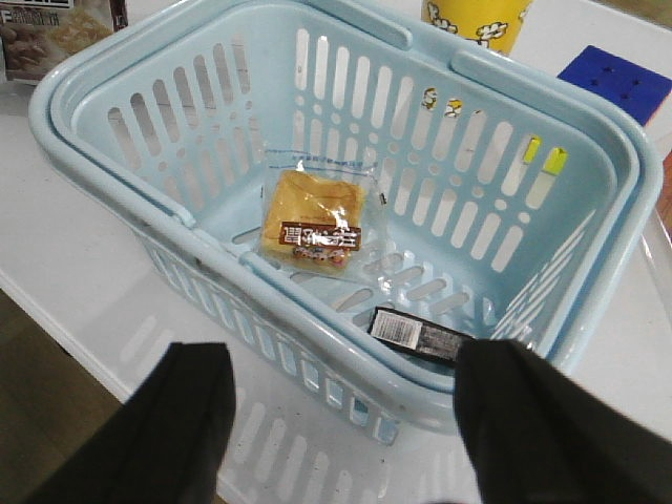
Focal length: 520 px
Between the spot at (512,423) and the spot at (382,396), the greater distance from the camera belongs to the spot at (382,396).
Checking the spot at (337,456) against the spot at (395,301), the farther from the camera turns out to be the spot at (395,301).
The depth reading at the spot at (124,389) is 384 millimetres.
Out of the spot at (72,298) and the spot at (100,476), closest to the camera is the spot at (100,476).
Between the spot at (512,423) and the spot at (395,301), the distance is 344 millimetres.
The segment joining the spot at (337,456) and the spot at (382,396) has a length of 181 millimetres.
